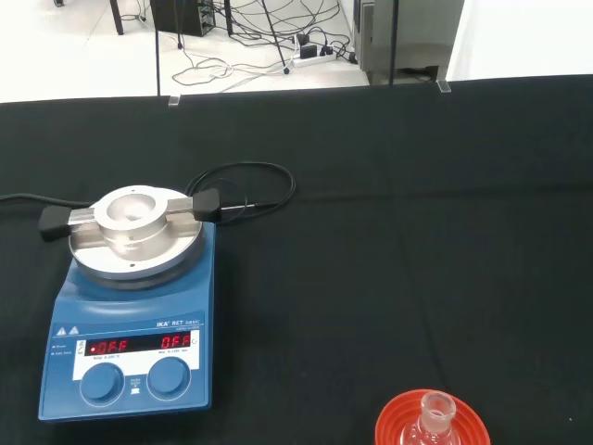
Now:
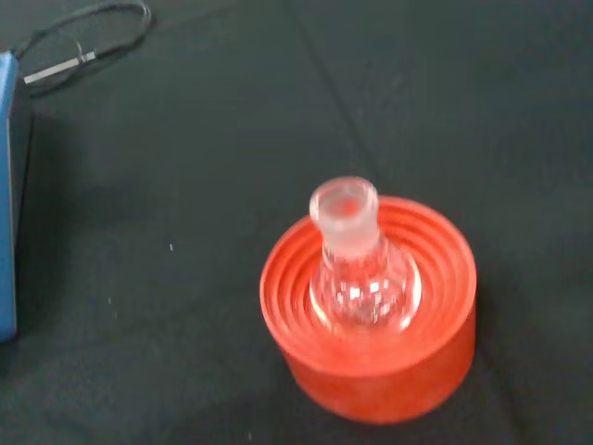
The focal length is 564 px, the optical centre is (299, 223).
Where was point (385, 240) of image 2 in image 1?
[451, 427]
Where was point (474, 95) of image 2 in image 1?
[505, 326]
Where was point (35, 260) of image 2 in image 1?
[216, 356]
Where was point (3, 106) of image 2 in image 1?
[213, 248]
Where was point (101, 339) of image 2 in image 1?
[260, 423]
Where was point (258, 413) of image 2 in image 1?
out of view
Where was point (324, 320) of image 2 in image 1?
out of view
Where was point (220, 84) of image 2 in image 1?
[341, 260]
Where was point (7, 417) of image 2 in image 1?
out of view
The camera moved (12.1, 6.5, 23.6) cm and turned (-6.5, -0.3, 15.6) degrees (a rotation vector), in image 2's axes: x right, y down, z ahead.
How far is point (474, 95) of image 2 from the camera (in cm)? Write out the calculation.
In image 1: (505, 326)
Lens distortion: small
Without the rotation = (505, 326) rotated by (6.5, 0.3, -15.6) degrees = (518, 203)
Shift in y = 203 - 95 = 108 px
Pixels from centre = 203 - 223 = -20 px
Depth = (focal length · move down - pixels from centre · move ahead) / shift = (564 · 6.5 - (-20) · 23.6) / 108 = (3666 - (-472)) / 108 = 4138 / 108 = 38.3 cm
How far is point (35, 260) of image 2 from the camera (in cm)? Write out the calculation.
In image 1: (216, 356)
Lens distortion: small
Without the rotation = (216, 356) rotated by (6.5, 0.3, -15.6) degrees = (250, 307)
Shift in x = 250 - 35 = 215 px
Pixels from centre = 250 - 299 = -49 px
Depth = (focal length · move right - pixels from centre · move ahead) / shift = (564 · 12.1 - (-49) · 23.6) / 215 = (6824.4 - (-1156.4)) / 215 = 7980.8 / 215 = 37.1 cm
